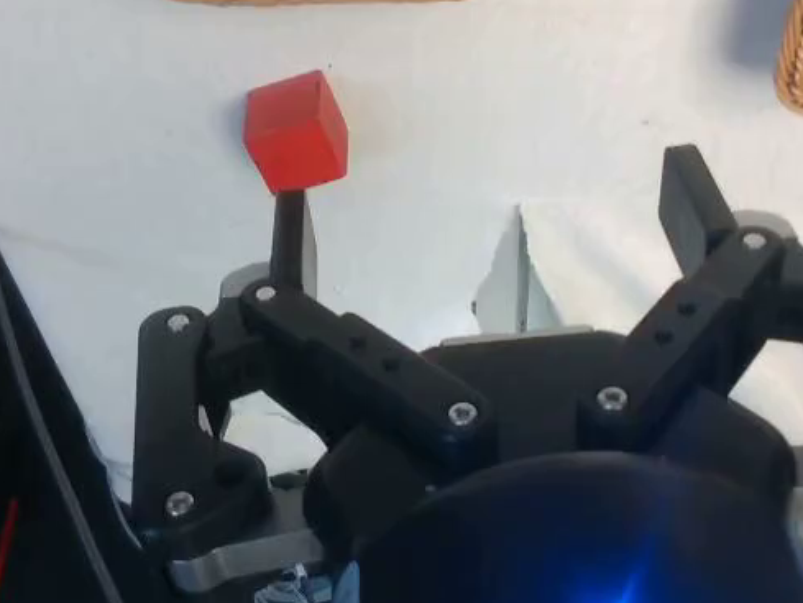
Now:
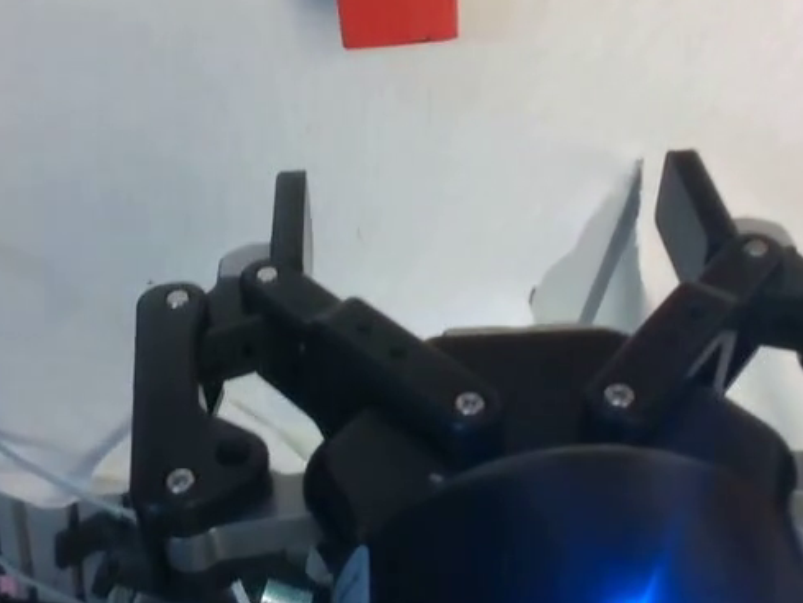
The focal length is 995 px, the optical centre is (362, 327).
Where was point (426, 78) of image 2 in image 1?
[346, 183]
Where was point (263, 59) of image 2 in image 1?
[231, 194]
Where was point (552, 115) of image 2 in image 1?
[443, 189]
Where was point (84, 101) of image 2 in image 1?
[119, 242]
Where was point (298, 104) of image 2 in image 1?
[263, 216]
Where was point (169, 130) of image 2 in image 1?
[181, 249]
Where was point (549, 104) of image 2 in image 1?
[438, 183]
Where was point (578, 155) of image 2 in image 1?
[472, 210]
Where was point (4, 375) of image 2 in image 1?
[114, 424]
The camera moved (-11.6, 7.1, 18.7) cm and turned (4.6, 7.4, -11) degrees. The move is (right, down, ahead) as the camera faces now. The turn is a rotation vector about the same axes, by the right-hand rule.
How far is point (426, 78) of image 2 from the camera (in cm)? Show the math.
Match in image 1: (346, 183)
Lens distortion: small
Corrected for the turn = (346, 183) rotated by (-4.6, -7.4, 11) degrees = (238, 250)
Disparity in x = 238 − 426 = -188 px
Pixels from centre = 238 − 362 = -124 px
Depth = (focal length × move right − pixels from centre × move ahead) / disparity = (995 × (-11.6) − (-124) × 18.7) / (-188) = (-11542 − (-2318.8)) / (-188) = -9223.2 / (-188) = 49.1 cm
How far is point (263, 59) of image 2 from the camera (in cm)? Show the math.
Match in image 1: (231, 194)
Lens distortion: small
Corrected for the turn = (231, 194) rotated by (-4.6, -7.4, 11) degrees = (121, 237)
Disparity in y = 237 − 59 = 178 px
Pixels from centre = 237 − 327 = -90 px
Depth = (focal length × move down − pixels from centre × move ahead) / disparity = (995 × 7.1 − (-90) × 18.7) / 178 = (7064.5 − (-1683)) / 178 = 8747.5 / 178 = 49.1 cm
